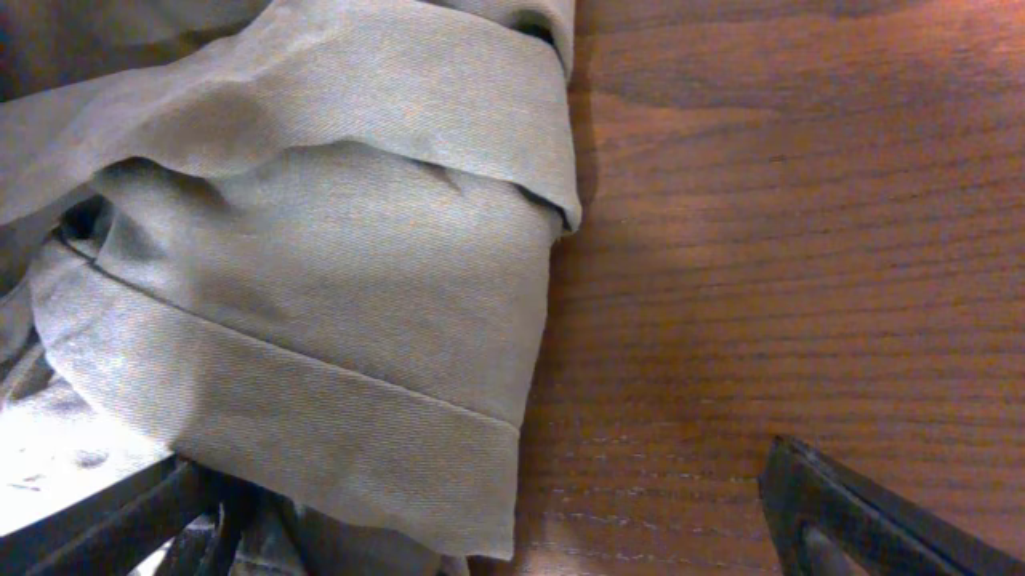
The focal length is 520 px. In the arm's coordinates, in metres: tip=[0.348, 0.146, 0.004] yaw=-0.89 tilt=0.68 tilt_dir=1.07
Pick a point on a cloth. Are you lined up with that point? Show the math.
Cloth: at (290, 319)
Where the gripper would land if lowered vertically: (506, 476)
Gap right in the picture ≈ -0.029 m
Gap up in the picture ≈ 0.028 m
Picture right, in the arm's axes = (cos(yaw), sin(yaw)) = (cos(-0.89), sin(-0.89)) = (0.629, -0.777)
Picture up, in the arm's axes = (-sin(yaw), cos(yaw)) = (0.777, 0.629)
Move = gap right × picture right + gap up × picture up = -0.029 × (0.629, -0.777) + 0.028 × (0.777, 0.629) = (0.004, 0.040) m
Goal = tip + move = (0.348, 0.146) + (0.004, 0.040) = (0.352, 0.186) m
Length of the move = √(0.004² + 0.040²) = 0.040 m
Lined up (within 0.02 m)? 0.040 ≥ 0.02, so no
